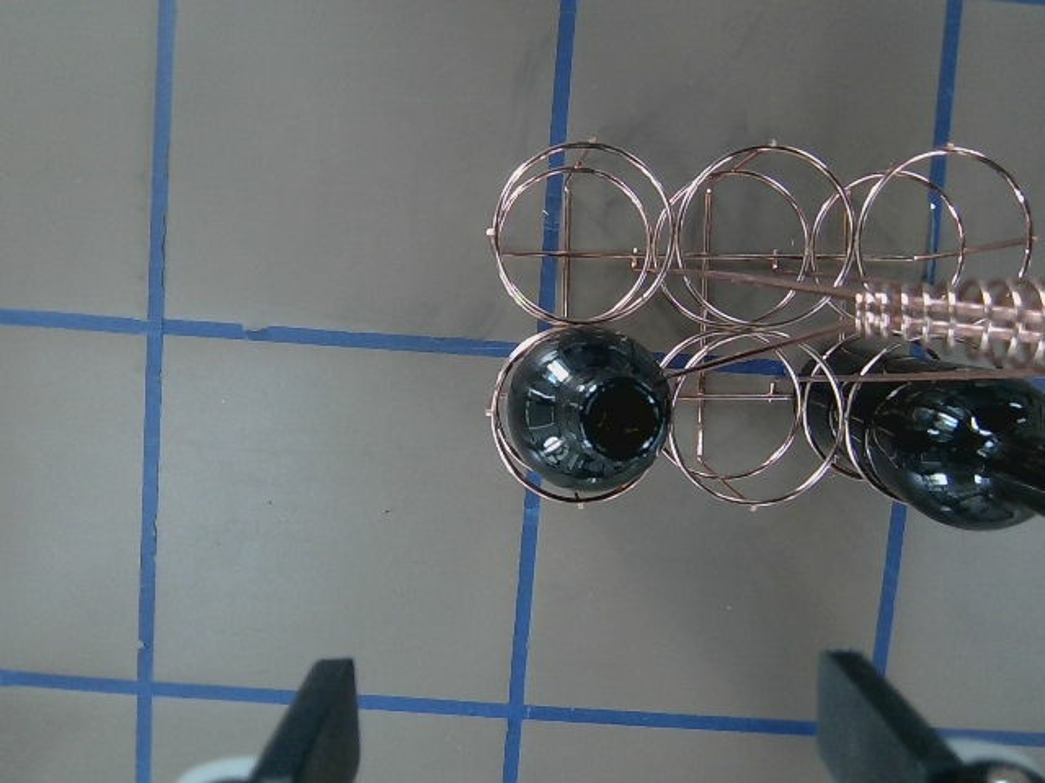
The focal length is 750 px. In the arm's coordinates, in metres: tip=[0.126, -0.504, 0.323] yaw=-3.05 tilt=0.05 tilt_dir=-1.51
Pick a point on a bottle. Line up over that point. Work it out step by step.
Bottle: at (590, 398)
Going straight down, the gripper lands at: (546, 460)
Offset right in the image ≈ 0.008 m
Offset up in the image ≈ 0.053 m
Image right, in the arm's axes = (cos(yaw), sin(yaw)) = (cos(-3.05), sin(-3.05)) = (-0.996, -0.091)
Image up, in the arm's axes = (-sin(yaw), cos(yaw)) = (0.091, -0.996)
Move = offset right × image right + offset up × image up = 0.008 × (-0.996, -0.091) + 0.053 × (0.091, -0.996) = (-0.003, -0.054) m
Target = tip + move = (0.126, -0.504) + (-0.003, -0.054) = (0.123, -0.558) m
Distance to move = √((-0.003)² + (-0.054)²) = 0.054 m
Lined up already (within 0.02 m)? 0.054 ≥ 0.02, so no
